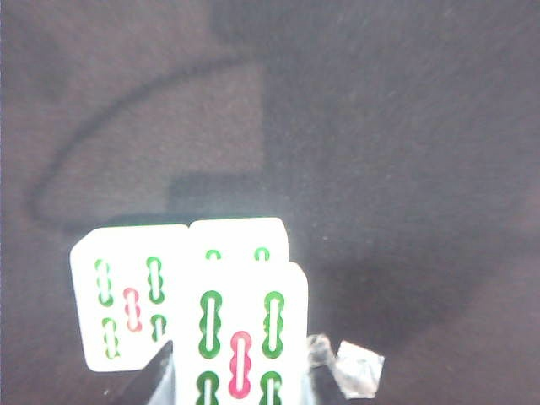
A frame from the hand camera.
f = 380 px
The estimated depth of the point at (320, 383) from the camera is 81 millimetres.
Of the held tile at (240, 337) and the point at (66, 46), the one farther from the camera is the point at (66, 46).
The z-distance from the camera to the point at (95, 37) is 124 millimetres.
